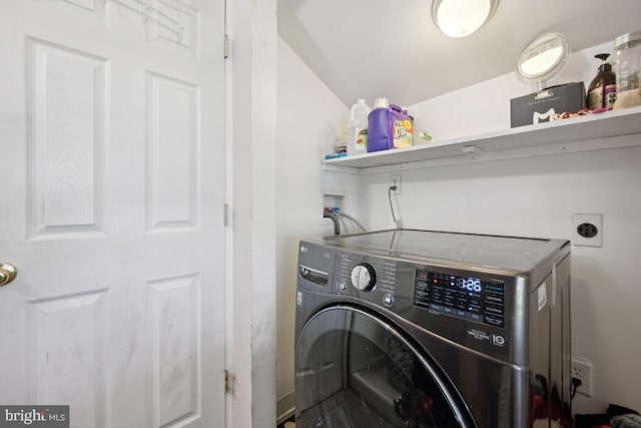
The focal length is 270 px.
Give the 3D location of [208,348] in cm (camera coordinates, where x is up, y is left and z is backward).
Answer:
(-60, 50, -119)

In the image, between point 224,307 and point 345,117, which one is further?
point 345,117

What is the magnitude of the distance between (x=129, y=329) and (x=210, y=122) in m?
0.90

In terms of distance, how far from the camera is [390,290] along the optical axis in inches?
26.7

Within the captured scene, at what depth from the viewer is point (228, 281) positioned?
49.4 inches

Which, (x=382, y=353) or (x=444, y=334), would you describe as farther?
(x=382, y=353)

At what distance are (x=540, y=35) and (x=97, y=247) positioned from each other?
1855 millimetres

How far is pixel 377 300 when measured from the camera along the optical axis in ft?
2.30

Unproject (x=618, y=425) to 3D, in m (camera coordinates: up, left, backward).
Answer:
(-0.69, -0.98, -0.87)

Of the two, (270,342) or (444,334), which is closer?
(444,334)

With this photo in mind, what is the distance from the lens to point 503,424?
508 mm

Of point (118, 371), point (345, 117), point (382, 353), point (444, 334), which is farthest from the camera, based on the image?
point (345, 117)

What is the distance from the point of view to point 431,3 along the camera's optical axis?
1.12 meters

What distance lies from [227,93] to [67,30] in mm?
546

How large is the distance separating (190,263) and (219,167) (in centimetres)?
44

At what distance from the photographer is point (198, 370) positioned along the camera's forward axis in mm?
1164

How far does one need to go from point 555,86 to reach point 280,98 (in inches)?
45.6

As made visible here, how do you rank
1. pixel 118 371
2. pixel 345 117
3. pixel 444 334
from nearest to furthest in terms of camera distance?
pixel 444 334 < pixel 118 371 < pixel 345 117

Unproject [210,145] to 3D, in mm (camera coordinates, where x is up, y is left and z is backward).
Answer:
(309, 497, -1201)

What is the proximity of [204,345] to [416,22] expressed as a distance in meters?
1.72

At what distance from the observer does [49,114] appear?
33.5 inches

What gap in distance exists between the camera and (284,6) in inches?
49.3

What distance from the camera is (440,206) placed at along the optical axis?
1430mm
